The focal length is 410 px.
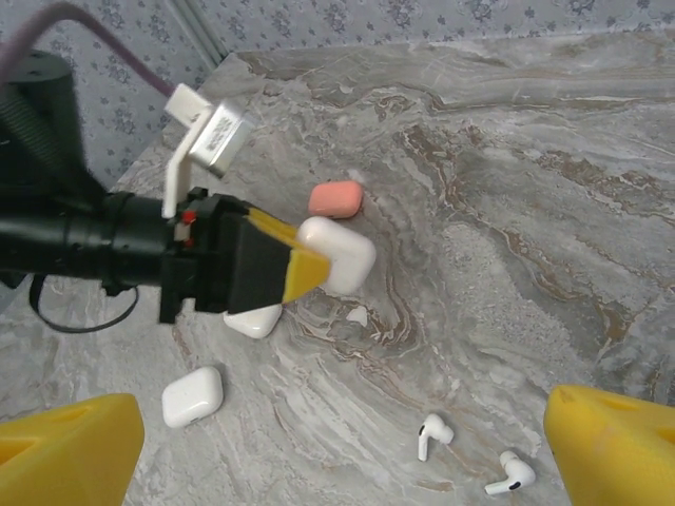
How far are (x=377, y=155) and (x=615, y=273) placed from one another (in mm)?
274

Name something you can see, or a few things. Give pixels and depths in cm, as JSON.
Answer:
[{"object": "coral case", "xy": [335, 199], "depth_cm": 44.3}]

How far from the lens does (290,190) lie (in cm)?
50.9

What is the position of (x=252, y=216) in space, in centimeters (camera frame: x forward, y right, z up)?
(27.9, -5.8, 2.5)

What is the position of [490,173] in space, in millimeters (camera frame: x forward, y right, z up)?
(411, 152, 80)

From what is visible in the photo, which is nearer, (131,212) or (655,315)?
(131,212)

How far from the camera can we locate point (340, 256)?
28.1 centimetres

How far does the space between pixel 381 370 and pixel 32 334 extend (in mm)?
485

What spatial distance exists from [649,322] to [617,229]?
82mm

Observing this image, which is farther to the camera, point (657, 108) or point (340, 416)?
point (657, 108)

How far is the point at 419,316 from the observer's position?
0.35 meters

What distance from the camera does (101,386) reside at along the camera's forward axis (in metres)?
0.45

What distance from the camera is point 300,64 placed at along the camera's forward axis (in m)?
0.68

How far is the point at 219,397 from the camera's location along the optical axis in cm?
37.2

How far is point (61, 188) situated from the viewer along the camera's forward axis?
21.7cm

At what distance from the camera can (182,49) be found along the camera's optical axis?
0.80 meters

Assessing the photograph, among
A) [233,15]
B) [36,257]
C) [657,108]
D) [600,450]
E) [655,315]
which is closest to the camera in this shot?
[600,450]

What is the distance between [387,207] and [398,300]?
113 mm
